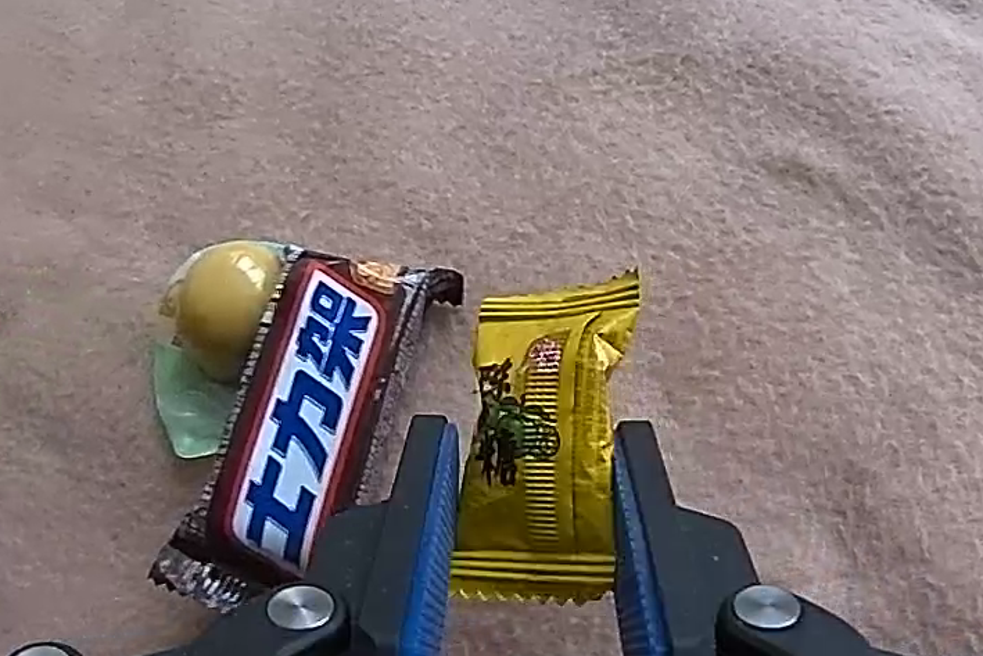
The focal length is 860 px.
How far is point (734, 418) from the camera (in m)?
0.152
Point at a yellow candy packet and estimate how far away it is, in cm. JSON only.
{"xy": [533, 537], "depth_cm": 11.1}
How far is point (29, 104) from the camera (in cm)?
23.2
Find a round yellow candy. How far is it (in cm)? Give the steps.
Position in the image: (225, 293)
Edges: (195, 361), (247, 241)
Span in pixels = √((247 − 195)² + (361 − 241)²) = 131 px
Actual span ≈ 2.7 cm
Distance = focal length × actual span / span in pixels = 860 × 2.7 / 131 = 17.7 cm
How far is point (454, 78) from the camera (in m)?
0.208
